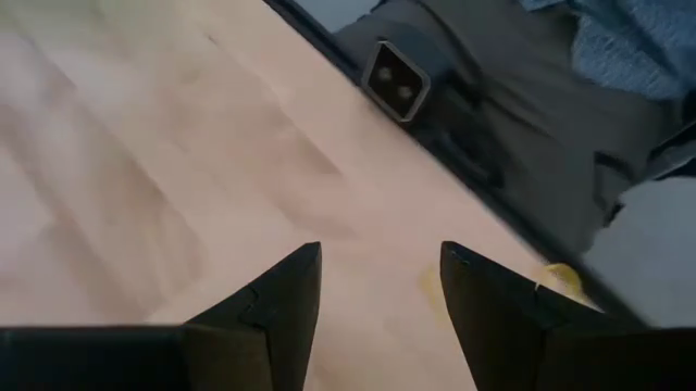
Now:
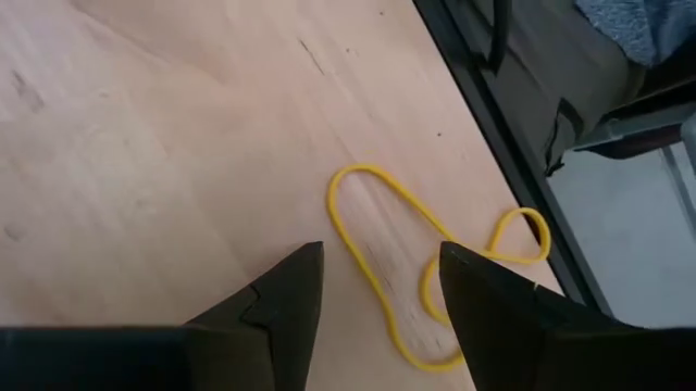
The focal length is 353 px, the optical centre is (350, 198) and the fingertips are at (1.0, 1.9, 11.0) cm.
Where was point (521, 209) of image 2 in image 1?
[550, 265]
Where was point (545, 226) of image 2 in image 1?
[573, 272]
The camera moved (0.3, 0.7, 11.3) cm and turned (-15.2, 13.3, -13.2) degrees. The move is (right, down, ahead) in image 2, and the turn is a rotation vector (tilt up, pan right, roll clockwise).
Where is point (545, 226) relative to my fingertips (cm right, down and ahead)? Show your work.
Match in image 1: (573, 272)
Lens distortion: small
Without the rotation = (573, 272) rotated by (15.2, -13.3, 13.2) degrees = (458, 209)
Disparity in x = 458 - 545 = -87 px
Pixels from centre = 458 - 350 = 108 px
Depth = (focal length * move right - pixels from centre * move ahead) / disparity = (353 * 0.3 - 108 * 11.3) / (-87) = (105.9 - 1220.4) / (-87) = -1114.5 / (-87) = 12.8 cm
Right of the camera = (x - centre x) * depth / focal length = (545 - 350) * 12.8 / 353 = 7.1 cm
Down from the camera = (y - centre y) * depth / focal length = (226 - 198) * 12.8 / 353 = 1.0 cm
From the fingertips = (right, down, depth) - fingertips = (7.1, 1.0, 12.8) - (1.0, 1.9, 11.0) = (6.1, -0.9, 1.8) cm
If I closed now, would that point be between the fingertips? no
